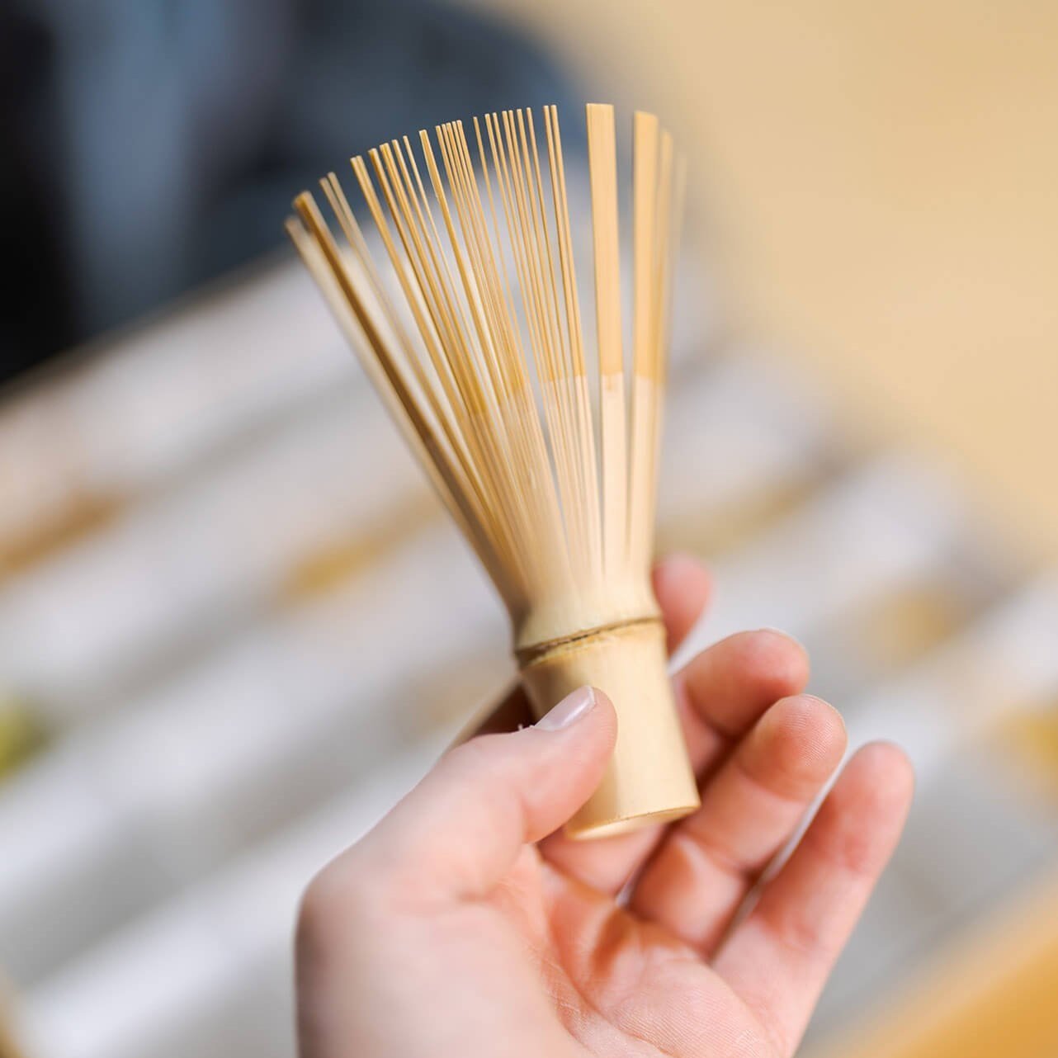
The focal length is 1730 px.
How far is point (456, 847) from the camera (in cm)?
24.3
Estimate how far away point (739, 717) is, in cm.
28.8
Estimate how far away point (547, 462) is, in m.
0.257
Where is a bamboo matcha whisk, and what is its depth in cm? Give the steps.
Pixel: (530, 400)
Edges: (451, 125), (646, 818)
Apparent span = √((646 − 451)² + (818 − 125)²) = 720 px
Physical span ≈ 10.8 cm
Depth = focal length × physical span ÷ apparent span = 1730 × 10.8 ÷ 720 = 25.9 cm
